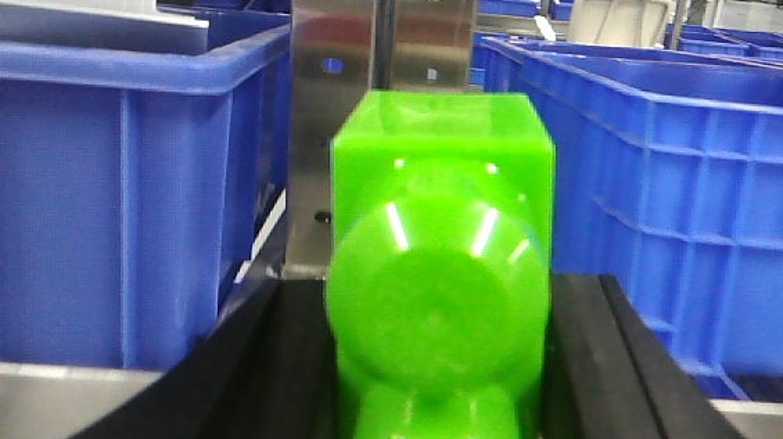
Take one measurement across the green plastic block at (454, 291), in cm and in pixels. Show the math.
Actual span ≈ 3.0 cm
Endpoints: (326, 289), (550, 294)
Span in pixels = √((550 - 326)² + (294 - 289)²) = 224 px
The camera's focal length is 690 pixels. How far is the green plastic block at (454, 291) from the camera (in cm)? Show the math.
Distance = focal length × actual span / span in pixels = 690 × 3.0 / 224 = 9.2 cm
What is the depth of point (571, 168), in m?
0.463
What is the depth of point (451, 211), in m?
0.088
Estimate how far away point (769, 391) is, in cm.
40.3
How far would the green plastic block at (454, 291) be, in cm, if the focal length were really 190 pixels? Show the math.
Distance = focal length × actual span / span in pixels = 190 × 3.0 / 224 = 2.5 cm
